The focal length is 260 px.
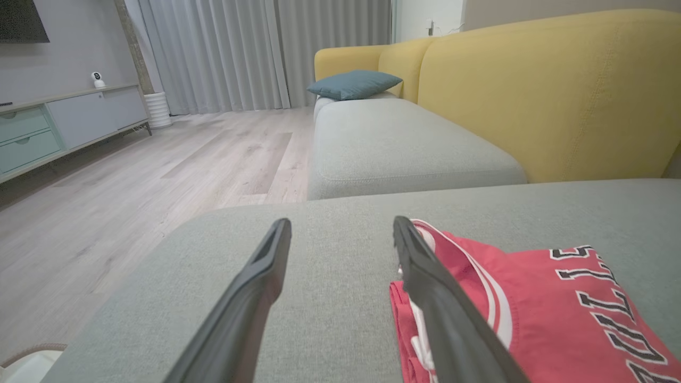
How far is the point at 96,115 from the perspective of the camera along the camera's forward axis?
194.1 cm

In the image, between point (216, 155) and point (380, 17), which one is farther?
point (380, 17)

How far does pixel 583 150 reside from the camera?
0.57 meters

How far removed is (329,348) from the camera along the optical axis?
0.22 meters

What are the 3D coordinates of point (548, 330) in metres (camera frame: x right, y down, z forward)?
(0.150, 0.092, 0.181)

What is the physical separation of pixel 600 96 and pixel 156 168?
85.62 inches

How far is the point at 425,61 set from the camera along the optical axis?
4.624ft

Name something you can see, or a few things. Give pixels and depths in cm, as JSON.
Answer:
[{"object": "yellow backrest", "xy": [542, 90], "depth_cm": 62.9}]

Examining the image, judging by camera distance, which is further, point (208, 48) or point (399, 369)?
point (208, 48)

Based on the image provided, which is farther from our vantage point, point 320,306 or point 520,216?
point 520,216

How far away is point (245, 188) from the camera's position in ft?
4.57

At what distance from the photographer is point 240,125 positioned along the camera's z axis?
2785mm

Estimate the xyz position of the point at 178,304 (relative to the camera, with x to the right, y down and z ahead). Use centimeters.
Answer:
(-17.7, 11.1, 27.8)

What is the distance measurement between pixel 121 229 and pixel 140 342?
1145mm

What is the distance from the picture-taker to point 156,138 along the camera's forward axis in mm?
2488

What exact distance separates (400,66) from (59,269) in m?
2.07

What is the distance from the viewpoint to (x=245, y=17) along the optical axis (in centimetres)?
308.9

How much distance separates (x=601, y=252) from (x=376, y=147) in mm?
530
